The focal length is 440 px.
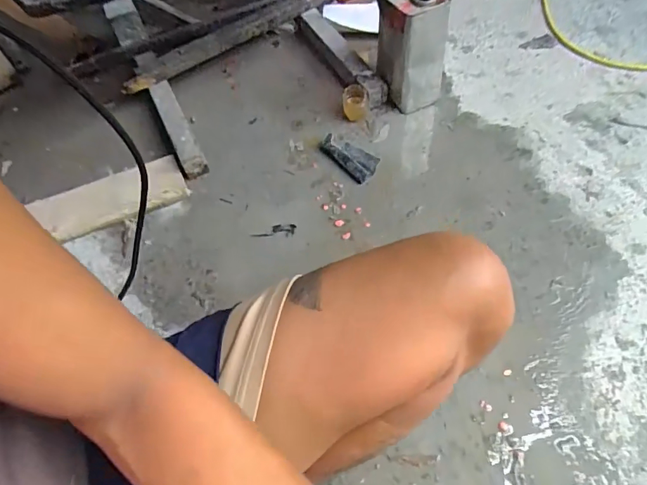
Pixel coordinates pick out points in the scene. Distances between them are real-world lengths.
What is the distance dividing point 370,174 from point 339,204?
0.333 ft

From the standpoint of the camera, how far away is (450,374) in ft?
1.16

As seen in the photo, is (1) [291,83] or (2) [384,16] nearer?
(2) [384,16]

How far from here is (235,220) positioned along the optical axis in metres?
0.91

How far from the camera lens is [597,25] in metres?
1.18

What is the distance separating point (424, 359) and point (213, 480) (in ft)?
0.55

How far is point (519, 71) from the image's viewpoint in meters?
1.11

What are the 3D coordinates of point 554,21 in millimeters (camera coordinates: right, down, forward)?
(613, -582, 1169)

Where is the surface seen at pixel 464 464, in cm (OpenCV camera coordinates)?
(20.4, 32.2, 61.1)

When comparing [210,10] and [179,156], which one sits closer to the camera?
[179,156]

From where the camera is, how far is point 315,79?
1.13 metres

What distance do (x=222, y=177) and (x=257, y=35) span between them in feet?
1.61

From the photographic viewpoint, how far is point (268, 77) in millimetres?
1206

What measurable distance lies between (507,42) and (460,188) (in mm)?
518

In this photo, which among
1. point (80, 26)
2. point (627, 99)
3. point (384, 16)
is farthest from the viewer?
point (80, 26)

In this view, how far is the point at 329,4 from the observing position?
127.6cm

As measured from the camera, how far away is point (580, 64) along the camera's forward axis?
109.7 cm

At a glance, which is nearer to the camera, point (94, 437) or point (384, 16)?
point (94, 437)

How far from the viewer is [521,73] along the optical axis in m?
1.11

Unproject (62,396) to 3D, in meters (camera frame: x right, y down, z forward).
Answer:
(-0.133, 0.079, 0.228)

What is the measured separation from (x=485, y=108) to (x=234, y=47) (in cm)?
67.2

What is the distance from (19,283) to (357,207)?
72.8 centimetres

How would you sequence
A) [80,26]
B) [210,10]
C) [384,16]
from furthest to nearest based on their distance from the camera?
[210,10] → [80,26] → [384,16]
